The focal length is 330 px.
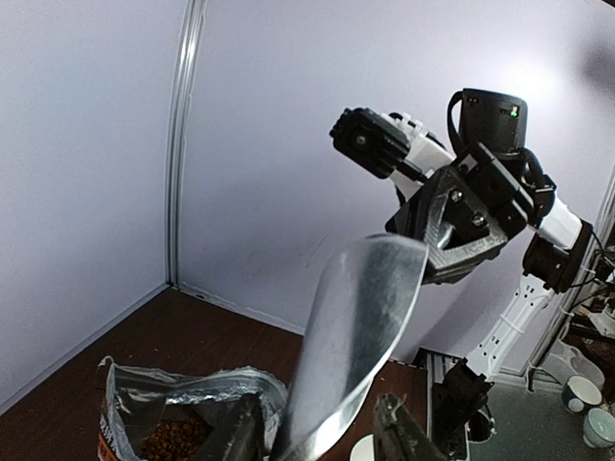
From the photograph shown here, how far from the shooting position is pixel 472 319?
2.275 feet

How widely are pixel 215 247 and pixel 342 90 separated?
0.494 meters

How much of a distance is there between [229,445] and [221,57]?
79.4cm

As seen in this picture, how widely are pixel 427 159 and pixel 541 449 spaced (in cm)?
67.7

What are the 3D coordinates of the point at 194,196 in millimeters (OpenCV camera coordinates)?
(-291, -89, 802)

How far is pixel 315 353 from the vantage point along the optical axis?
9.7 cm

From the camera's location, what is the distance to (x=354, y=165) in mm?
669

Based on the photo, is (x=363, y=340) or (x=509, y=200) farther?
(x=509, y=200)

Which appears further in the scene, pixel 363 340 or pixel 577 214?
pixel 577 214

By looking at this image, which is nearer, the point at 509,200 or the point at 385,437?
the point at 385,437

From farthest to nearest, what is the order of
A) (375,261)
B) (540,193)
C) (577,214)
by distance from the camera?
1. (577,214)
2. (540,193)
3. (375,261)

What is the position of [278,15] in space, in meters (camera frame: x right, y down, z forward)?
(-0.067, -0.481, 0.620)

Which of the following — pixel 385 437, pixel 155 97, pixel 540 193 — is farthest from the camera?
pixel 155 97

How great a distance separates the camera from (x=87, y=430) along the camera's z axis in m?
0.385

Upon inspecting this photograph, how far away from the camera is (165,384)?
233mm

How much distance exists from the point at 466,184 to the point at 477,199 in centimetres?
1.3

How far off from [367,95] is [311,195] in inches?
9.74

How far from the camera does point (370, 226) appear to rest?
0.696 m

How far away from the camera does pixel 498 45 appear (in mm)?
511

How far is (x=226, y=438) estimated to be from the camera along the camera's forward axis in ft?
0.212

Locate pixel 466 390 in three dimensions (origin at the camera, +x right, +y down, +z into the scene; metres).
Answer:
(0.272, 0.274, 0.466)

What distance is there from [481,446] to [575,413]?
321 mm

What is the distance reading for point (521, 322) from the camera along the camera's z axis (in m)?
0.444
